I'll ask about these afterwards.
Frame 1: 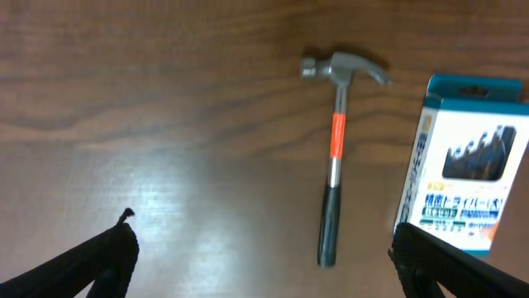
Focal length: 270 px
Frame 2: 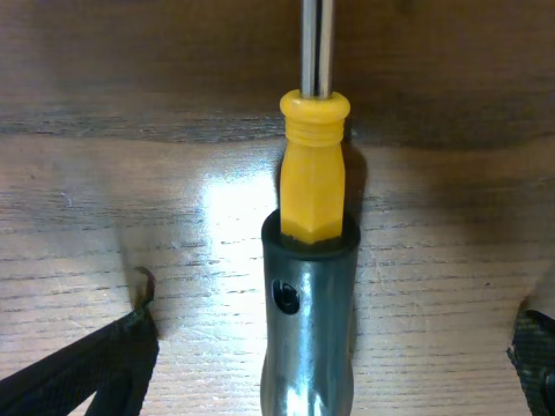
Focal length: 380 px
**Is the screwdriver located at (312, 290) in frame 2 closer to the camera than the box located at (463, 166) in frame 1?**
yep

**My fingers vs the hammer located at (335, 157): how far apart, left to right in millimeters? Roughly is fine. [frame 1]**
right by 57 millimeters

